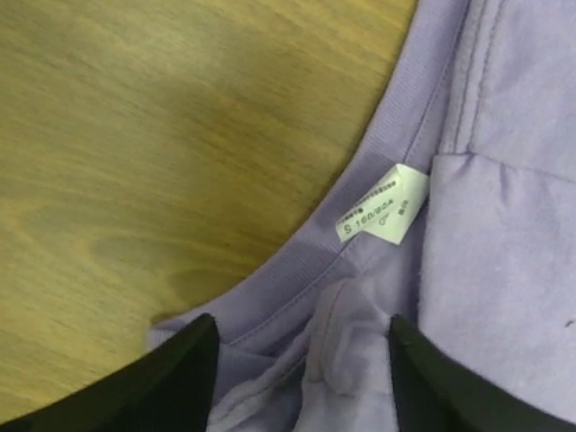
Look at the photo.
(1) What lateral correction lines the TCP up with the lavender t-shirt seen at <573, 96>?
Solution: Right by 8.8 centimetres.
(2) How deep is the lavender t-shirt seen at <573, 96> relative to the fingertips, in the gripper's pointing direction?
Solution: 7.2 centimetres.
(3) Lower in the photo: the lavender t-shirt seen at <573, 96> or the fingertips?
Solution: The fingertips.
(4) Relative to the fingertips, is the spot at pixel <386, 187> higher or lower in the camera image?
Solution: Higher.
